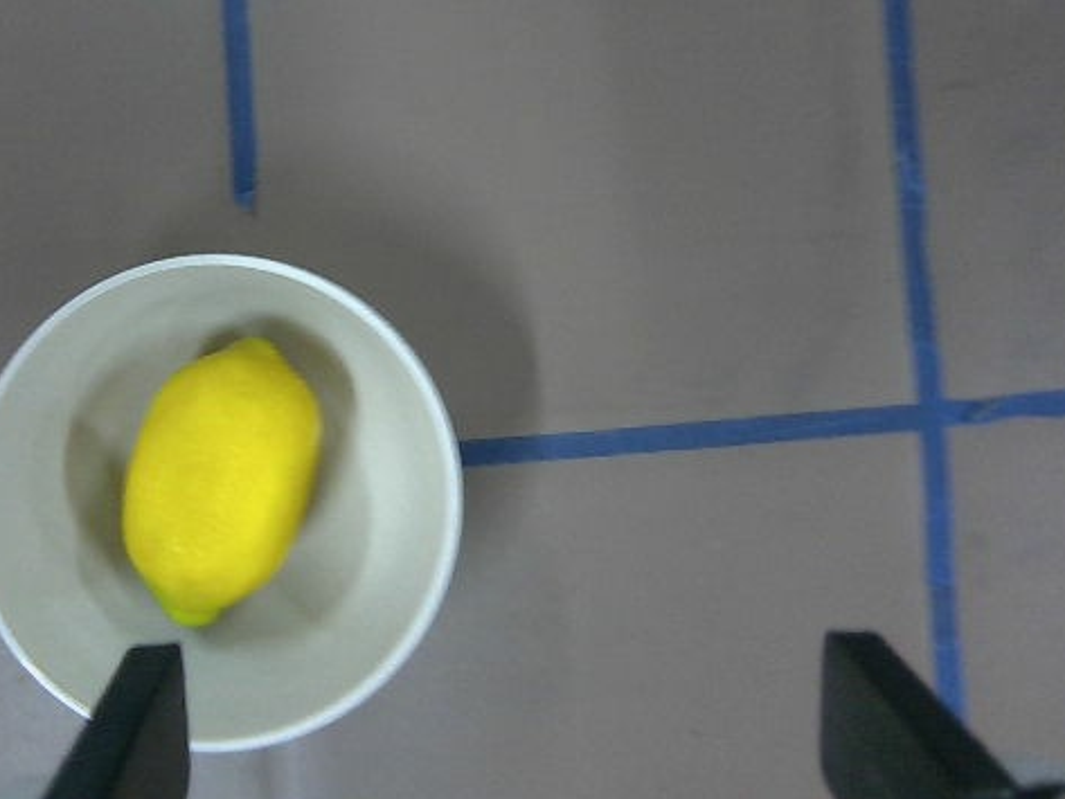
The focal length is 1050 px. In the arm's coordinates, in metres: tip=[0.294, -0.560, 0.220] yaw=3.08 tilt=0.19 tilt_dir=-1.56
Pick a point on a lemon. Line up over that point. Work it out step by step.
Lemon: at (226, 451)
Where the gripper would land: (467, 493)
Error right in the image: about -0.078 m
Error up in the image: about 0.020 m
Image right, in the arm's axes = (cos(yaw), sin(yaw)) = (cos(3.08), sin(3.08)) = (-0.998, 0.062)
Image up, in the arm's axes = (-sin(yaw), cos(yaw)) = (-0.062, -0.998)
Move = error right * image right + error up * image up = -0.078 * (-0.998, 0.062) + 0.020 * (-0.062, -0.998) = (0.077, -0.025) m
New position = tip + move = (0.294, -0.560) + (0.077, -0.025) = (0.371, -0.585) m
Distance to move = sqrt(0.077^2 + (-0.025)^2) = 0.081 m
Already lined up (within 0.02 m)? 0.081 >= 0.02, so no
